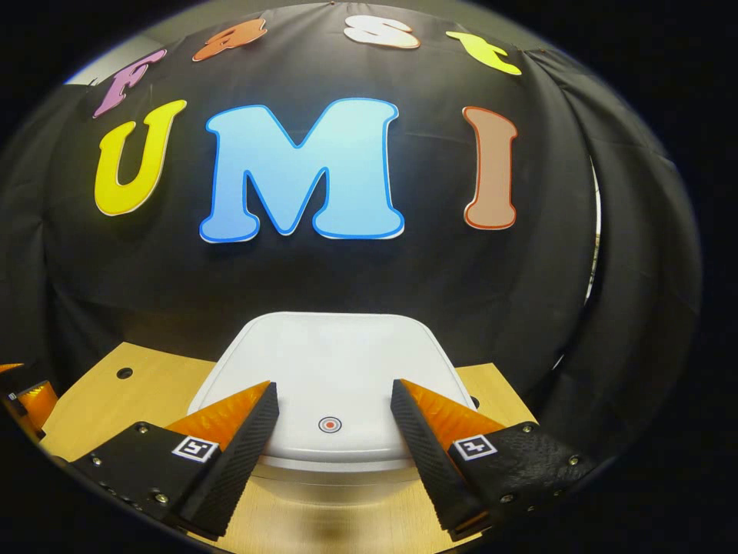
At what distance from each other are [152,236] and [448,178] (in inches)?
23.24

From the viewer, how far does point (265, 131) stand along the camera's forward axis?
32.0 cm

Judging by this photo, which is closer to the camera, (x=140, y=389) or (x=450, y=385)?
(x=450, y=385)

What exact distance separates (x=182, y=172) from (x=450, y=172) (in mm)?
498

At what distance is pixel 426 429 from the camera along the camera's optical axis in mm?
86

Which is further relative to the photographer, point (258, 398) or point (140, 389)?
point (140, 389)

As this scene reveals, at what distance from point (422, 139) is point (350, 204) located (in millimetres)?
196

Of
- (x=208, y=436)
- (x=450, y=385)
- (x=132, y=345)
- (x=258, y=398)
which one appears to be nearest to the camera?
(x=208, y=436)

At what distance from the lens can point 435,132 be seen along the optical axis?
368 millimetres

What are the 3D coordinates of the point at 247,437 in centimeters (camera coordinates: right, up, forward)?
(-4.9, -7.8, 7.4)

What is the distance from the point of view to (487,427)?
0.266ft

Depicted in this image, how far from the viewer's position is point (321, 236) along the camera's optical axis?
1.275ft

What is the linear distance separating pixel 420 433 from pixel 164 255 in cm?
52.8

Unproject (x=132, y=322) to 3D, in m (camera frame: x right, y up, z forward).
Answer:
(-0.600, -0.132, 0.400)

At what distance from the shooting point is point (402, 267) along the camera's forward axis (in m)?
0.440

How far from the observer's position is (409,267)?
44.4 centimetres

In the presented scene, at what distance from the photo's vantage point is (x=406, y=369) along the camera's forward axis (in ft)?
0.622

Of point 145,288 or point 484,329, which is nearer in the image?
point 145,288

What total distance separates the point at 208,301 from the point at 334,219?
0.309 m

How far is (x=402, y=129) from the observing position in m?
0.359

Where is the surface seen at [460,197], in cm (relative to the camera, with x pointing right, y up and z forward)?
(17.3, 16.6, 41.4)

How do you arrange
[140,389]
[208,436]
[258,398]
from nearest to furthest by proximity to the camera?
[208,436] < [258,398] < [140,389]

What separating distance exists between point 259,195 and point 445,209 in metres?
0.321
